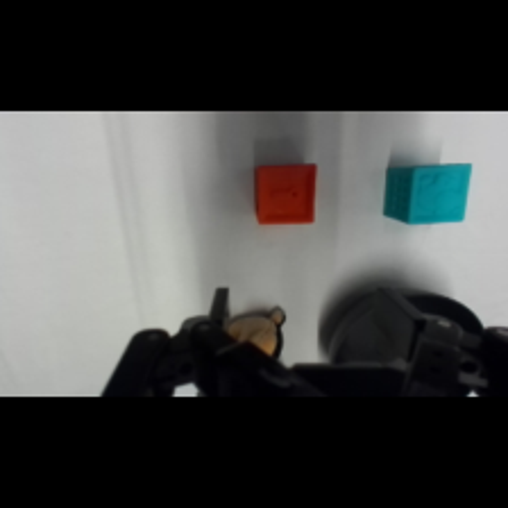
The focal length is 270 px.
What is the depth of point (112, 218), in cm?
31.6
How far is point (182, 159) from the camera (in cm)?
30.1
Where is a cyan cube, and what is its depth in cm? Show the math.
Location: (425, 193)
Opposite edges: (427, 166), (427, 223)
Size in the image = 223 - 166 = 57 px
Physical size ≈ 5.5 cm
Distance from the camera = focal length * physical size / size in the image = 270 * 5.5 / 57 = 26.1 cm
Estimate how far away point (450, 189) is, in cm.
26.7
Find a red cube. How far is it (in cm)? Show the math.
Location: (284, 193)
Opposite edges: (257, 195), (314, 195)
Size in the image = 314 - 257 = 57 px
Physical size ≈ 5.5 cm
Distance from the camera = focal length * physical size / size in the image = 270 * 5.5 / 57 = 26.1 cm
